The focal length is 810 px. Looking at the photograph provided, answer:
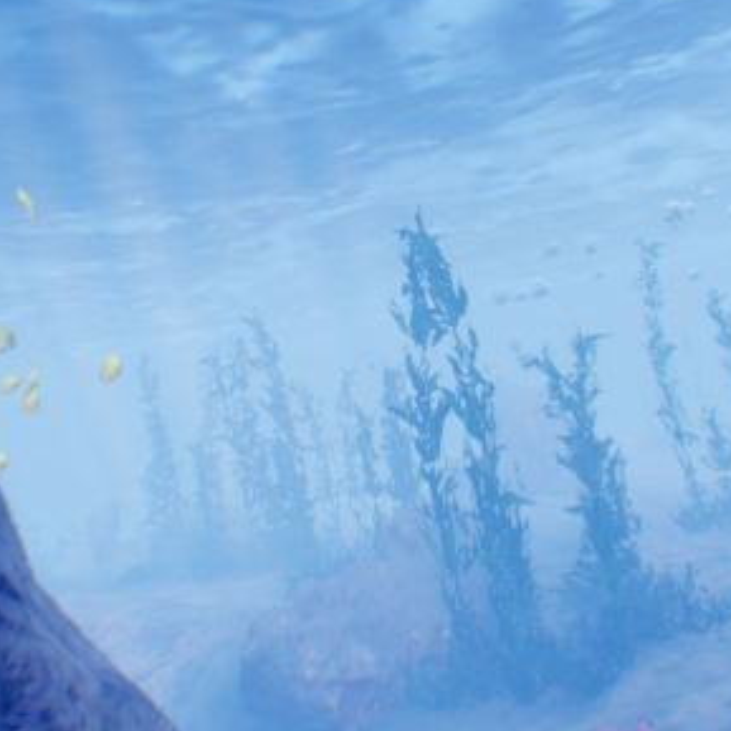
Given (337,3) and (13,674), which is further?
(337,3)

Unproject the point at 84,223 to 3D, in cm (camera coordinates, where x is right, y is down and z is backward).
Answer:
(-1004, -524, -2902)

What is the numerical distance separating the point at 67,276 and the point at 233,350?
37.4 m

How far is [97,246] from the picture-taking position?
3224 cm

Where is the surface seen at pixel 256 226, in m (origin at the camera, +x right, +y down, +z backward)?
(-4.48, -5.95, -33.33)

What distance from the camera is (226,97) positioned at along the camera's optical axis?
2037cm

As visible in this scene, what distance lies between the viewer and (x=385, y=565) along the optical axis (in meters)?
19.1

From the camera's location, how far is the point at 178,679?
19.1m

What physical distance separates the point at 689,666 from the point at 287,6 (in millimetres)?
14326

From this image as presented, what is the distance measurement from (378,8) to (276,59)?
2.96m

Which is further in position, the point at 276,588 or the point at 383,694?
the point at 276,588

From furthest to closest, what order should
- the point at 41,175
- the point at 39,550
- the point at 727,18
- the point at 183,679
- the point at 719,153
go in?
the point at 39,550 > the point at 719,153 > the point at 41,175 > the point at 727,18 > the point at 183,679

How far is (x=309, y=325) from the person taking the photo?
65973 millimetres

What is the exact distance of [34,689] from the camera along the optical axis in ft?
17.3

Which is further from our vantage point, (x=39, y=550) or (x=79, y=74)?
(x=39, y=550)

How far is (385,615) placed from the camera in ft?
58.3

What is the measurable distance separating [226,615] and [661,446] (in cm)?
2903

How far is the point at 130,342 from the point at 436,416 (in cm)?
4649

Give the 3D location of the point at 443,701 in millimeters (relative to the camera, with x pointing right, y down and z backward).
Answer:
(1462, 5982, -15572)

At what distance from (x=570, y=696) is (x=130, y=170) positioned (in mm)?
18748

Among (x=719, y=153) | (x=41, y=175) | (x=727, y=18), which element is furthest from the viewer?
(x=719, y=153)

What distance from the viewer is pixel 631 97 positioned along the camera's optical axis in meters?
25.4

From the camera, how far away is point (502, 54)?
67.2 ft
